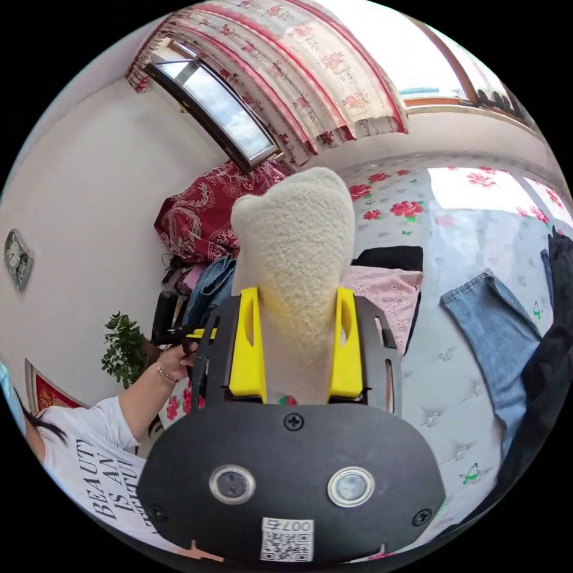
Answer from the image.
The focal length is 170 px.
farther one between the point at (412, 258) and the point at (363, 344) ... the point at (412, 258)
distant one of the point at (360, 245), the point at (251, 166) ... the point at (251, 166)
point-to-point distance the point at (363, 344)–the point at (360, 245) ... 0.579m
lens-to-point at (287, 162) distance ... 1.021m
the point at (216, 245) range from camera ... 0.842m
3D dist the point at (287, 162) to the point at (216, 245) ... 0.833m
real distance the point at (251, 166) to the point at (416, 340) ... 1.242m
